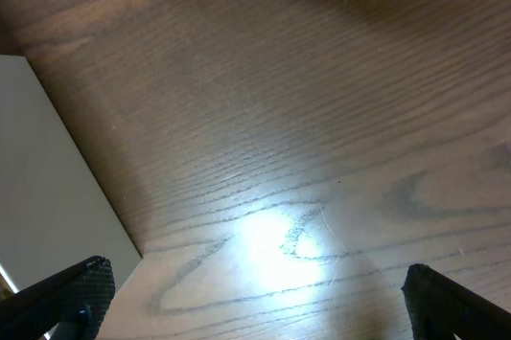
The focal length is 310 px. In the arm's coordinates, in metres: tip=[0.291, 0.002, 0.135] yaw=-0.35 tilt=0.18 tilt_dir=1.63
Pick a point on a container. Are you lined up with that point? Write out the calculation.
Container: pixel (34, 163)
Spot straight below the gripper: (271, 165)
Offset right in the picture ≈ -0.153 m
Offset up in the picture ≈ 0.009 m
Picture right, in the arm's axes = (cos(yaw), sin(yaw)) = (cos(-0.35), sin(-0.35)) = (0.939, -0.343)
Picture up, in the arm's axes = (-sin(yaw), cos(yaw)) = (0.343, 0.939)
Move = offset right × picture right + offset up × picture up = -0.153 × (0.939, -0.343) + 0.009 × (0.343, 0.939) = (-0.141, 0.061) m
Target = tip + move = (0.291, 0.002) + (-0.141, 0.061) = (0.150, 0.063) m
Distance to move = √((-0.141)² + 0.061²) = 0.154 m
Lined up (within 0.02 m)? 0.154 ≥ 0.02, so no
